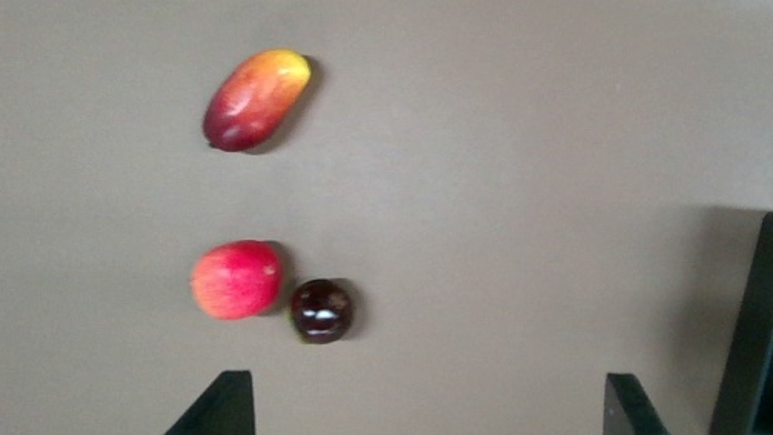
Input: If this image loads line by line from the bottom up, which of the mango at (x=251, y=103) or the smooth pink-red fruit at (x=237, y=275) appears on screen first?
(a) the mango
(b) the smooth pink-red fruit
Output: (b)
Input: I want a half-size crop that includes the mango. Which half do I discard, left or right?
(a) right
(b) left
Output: (a)
